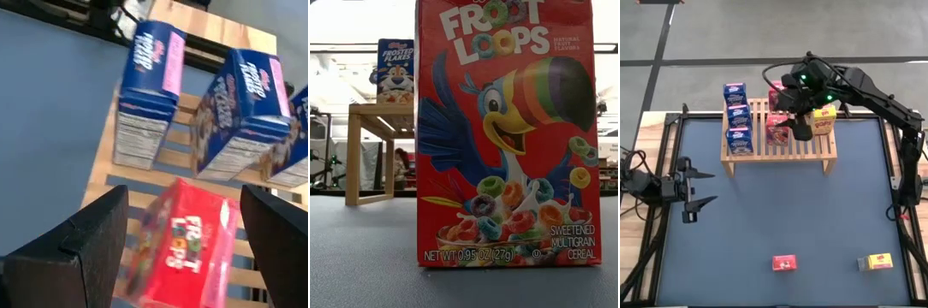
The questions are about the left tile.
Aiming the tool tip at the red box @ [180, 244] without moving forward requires 0.1 inches left and 1.6 inches down.
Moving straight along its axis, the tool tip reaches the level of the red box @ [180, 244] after 1.0 inches.
